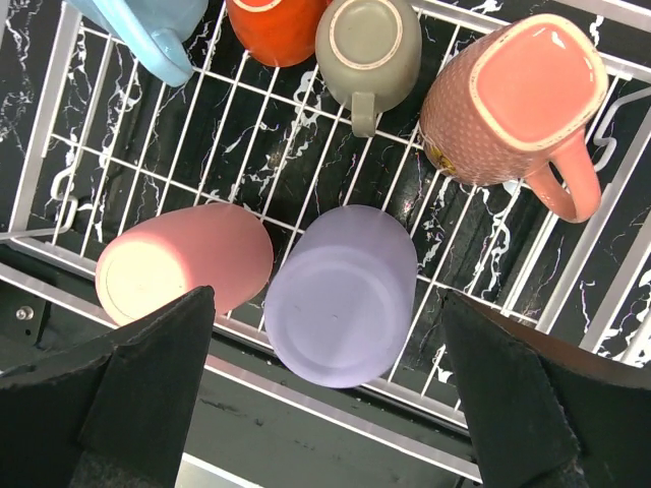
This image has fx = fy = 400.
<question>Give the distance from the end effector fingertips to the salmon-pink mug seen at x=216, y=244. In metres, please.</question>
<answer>0.096</answer>
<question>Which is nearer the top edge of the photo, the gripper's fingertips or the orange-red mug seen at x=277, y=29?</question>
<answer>the orange-red mug seen at x=277, y=29</answer>
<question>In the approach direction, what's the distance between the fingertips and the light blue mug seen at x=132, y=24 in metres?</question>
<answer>0.154</answer>
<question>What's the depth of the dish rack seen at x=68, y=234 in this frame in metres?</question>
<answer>0.366</answer>
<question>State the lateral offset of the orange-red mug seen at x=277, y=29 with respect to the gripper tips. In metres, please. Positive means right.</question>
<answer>-0.028</answer>
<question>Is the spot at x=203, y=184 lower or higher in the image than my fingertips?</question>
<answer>higher</answer>
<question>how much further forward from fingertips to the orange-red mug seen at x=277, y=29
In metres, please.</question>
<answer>0.167</answer>
